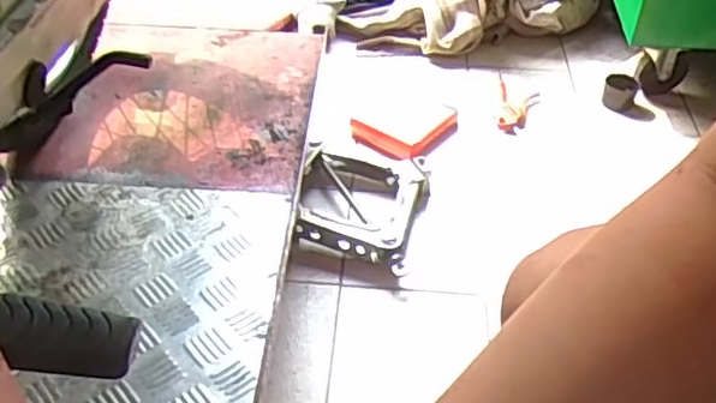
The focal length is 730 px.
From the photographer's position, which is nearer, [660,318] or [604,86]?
[660,318]

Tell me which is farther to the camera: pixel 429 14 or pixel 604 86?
pixel 429 14

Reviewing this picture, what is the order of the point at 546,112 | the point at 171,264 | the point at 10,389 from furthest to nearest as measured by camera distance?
the point at 546,112 → the point at 171,264 → the point at 10,389

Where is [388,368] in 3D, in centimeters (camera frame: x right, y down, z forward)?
(3.8, 20.7, 89.9)

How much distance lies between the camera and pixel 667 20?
1.19 meters

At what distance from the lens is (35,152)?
0.86 metres

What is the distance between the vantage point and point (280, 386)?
0.86 metres

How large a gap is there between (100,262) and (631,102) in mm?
941

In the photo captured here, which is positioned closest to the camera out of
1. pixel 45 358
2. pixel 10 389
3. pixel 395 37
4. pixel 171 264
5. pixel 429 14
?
pixel 10 389

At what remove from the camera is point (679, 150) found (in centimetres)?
124.5

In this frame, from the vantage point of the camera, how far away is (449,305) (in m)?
0.97

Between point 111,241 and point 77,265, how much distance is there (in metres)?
0.04

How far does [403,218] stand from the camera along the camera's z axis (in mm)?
1027

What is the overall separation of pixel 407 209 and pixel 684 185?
0.76m

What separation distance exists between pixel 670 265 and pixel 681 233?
0.56 inches

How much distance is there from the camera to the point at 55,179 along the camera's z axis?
0.84 metres

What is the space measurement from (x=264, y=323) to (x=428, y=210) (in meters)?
0.43

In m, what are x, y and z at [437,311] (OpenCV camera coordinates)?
(0.106, 0.146, 0.968)

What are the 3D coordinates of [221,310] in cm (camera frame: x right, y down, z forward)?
(-13.3, 10.6, 71.3)

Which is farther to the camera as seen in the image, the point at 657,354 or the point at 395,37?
the point at 395,37

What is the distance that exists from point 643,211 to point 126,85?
804 mm

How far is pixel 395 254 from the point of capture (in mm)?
976

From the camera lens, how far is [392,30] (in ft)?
4.60
